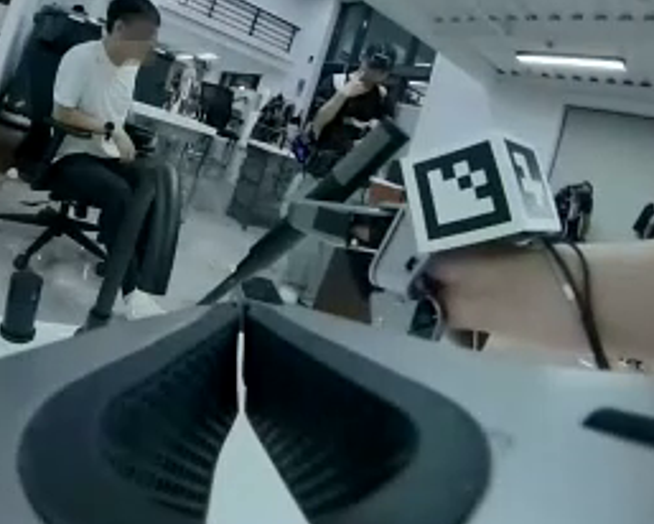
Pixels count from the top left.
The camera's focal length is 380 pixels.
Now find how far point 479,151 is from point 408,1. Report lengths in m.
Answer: Around 4.566 m
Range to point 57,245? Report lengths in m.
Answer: Around 1.740 m
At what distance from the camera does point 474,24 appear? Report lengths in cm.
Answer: Around 384.5 cm
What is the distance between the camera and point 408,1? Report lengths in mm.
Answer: Around 3729 mm
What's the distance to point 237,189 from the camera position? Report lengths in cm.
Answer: Around 361.8 cm
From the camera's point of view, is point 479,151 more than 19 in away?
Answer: No
